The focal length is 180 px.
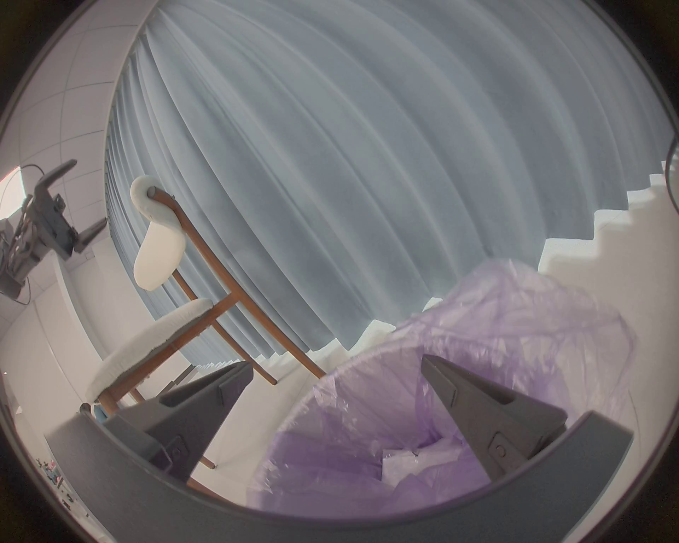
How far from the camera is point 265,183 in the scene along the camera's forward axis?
0.504 meters

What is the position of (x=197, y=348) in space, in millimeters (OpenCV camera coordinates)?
(-1504, 806, 1580)

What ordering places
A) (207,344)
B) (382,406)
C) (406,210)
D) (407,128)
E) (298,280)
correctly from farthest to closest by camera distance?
1. (207,344)
2. (298,280)
3. (406,210)
4. (407,128)
5. (382,406)

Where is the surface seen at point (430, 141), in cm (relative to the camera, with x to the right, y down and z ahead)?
(21.1, -29.9, 33.9)

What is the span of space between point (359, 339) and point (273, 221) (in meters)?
0.466

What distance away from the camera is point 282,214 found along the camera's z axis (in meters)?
0.523

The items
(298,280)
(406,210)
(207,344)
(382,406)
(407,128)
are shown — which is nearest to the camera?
(382,406)

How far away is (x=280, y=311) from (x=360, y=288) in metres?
0.312

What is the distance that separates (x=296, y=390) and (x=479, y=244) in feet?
2.441

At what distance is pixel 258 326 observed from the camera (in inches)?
31.87

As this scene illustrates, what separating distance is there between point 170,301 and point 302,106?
183.3 centimetres

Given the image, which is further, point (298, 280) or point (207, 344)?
point (207, 344)

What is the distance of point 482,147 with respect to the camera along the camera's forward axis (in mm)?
257

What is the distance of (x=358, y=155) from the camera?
0.404 meters

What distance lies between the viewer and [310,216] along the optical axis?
535 mm

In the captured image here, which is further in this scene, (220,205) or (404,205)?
(220,205)

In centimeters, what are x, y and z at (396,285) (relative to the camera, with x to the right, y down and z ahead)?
(15.8, 3.6, 49.0)

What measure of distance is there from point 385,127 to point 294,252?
1.305 feet

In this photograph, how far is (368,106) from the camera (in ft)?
0.975

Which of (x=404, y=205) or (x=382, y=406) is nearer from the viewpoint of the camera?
(x=382, y=406)

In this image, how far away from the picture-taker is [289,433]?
13.5 cm

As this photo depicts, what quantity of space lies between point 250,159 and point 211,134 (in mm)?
185

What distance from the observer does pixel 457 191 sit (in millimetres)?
374
